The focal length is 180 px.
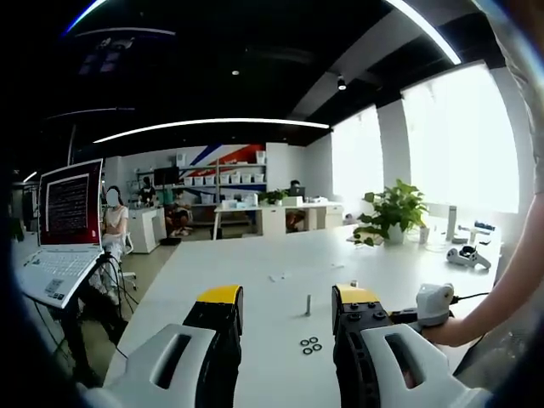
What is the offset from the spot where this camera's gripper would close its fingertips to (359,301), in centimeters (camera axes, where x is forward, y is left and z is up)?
(-4.5, -4.3, 0.1)

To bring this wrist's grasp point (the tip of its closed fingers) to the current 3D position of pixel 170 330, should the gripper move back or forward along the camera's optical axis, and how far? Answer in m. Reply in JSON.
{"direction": "back", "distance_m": 0.070}

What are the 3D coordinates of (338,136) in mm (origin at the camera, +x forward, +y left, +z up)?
(3912, -1324, 1695)

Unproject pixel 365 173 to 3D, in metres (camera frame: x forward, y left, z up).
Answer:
(3.108, -1.565, 0.636)

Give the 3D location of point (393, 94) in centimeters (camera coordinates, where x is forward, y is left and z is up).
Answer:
(213.7, -183.7, 188.3)

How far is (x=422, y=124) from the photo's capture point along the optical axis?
177.0 cm

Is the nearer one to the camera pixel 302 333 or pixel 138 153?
pixel 302 333

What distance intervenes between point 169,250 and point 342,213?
3329 millimetres

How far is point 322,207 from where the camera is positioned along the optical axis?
3257mm

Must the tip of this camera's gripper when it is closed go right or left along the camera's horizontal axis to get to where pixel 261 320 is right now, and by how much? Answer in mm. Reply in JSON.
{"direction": "left", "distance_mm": 49}

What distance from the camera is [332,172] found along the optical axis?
4.21 m

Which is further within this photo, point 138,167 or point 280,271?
point 138,167

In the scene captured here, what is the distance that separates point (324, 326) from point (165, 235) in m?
3.76

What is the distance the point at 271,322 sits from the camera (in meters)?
0.35

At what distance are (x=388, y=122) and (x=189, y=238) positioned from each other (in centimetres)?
439.6

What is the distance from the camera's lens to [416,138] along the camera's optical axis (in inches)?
75.99

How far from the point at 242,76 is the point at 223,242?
9.373 ft

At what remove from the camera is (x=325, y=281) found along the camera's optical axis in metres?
0.54

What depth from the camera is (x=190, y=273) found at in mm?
583

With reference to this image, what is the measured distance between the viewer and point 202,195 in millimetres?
4389

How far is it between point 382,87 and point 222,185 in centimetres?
434.6

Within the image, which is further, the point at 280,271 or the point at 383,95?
the point at 383,95

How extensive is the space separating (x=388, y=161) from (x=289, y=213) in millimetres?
2059

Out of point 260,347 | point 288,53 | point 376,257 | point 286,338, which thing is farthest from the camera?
point 288,53

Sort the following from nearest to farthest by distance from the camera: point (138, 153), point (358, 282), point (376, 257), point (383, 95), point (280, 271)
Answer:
point (358, 282), point (280, 271), point (376, 257), point (383, 95), point (138, 153)

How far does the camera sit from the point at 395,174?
2382 millimetres

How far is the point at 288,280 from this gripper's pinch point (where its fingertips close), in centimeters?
48.6
